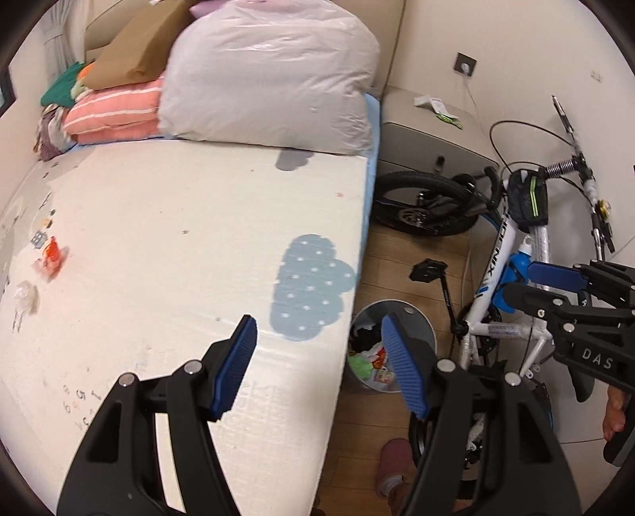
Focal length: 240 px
From this photo, how wide is the blue dotted cloud (cm)? Digits only. -> 10.2
What's the depth to the cream play mat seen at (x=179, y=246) (cm)? Digits only. -> 34.8
Distance between the bulging white plastic sack seen at (x=270, y=76) and the grey bedside cabinet seen at (x=433, y=131) please
Answer in cm. Digits only. -> 54.5
